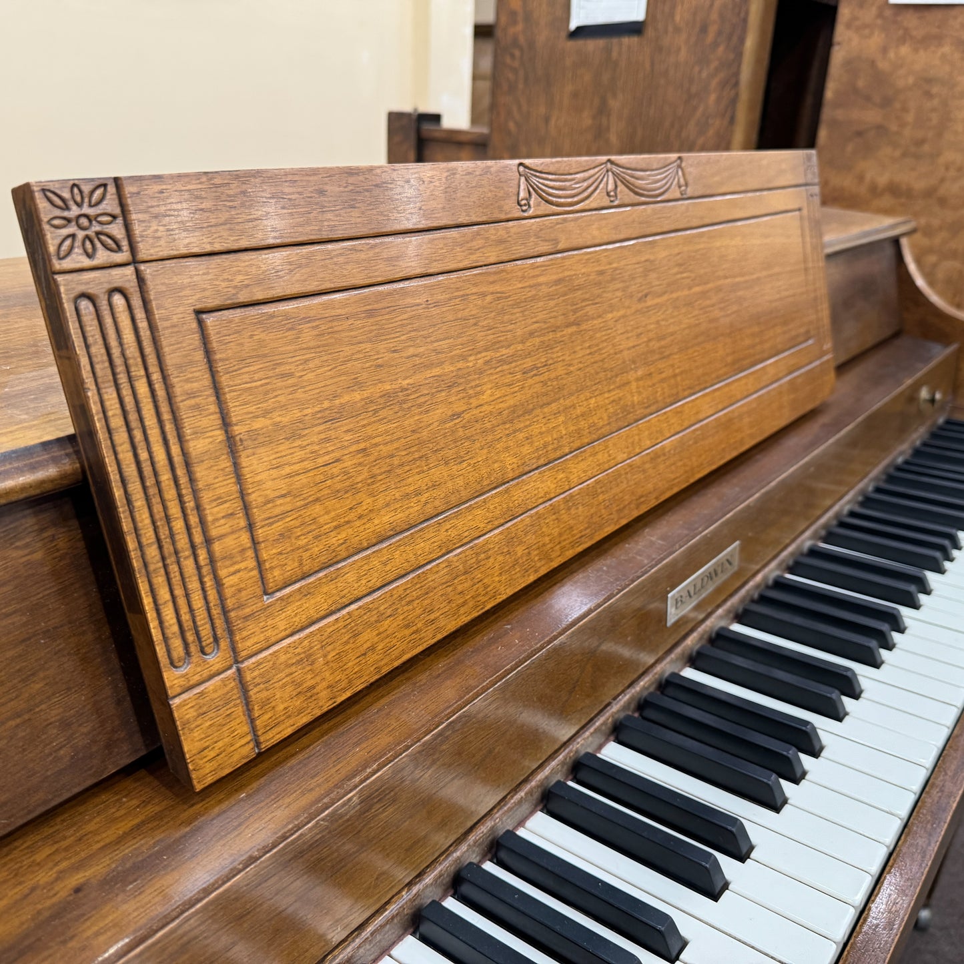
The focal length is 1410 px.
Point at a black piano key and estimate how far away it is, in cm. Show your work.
Location: (665, 805)
Opposite edges: (576, 762), (752, 847)
Apparent size = √((752 − 576)² + (847 − 762)²) = 195 px
Actual size ≈ 8.8 cm
Distance = focal length × actual size ÷ apparent size = 1410 × 8.8 ÷ 195 = 63.6 cm
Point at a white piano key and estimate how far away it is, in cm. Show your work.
Location: (770, 887)
Opposite edges: (580, 788), (849, 929)
Apparent size = √((849 − 580)² + (929 − 788)²) = 304 px
Actual size ≈ 12.8 cm
Distance = focal length × actual size ÷ apparent size = 1410 × 12.8 ÷ 304 = 59.4 cm
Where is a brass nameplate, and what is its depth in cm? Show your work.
Location: (701, 583)
Opposite edges: (666, 615), (738, 548)
Apparent size = √((738 − 666)² + (615 − 548)²) = 98 px
Actual size ≈ 5.2 cm
Distance = focal length × actual size ÷ apparent size = 1410 × 5.2 ÷ 98 = 74.8 cm
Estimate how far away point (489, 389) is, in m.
0.605
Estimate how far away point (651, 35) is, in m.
1.110
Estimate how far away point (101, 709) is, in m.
0.514
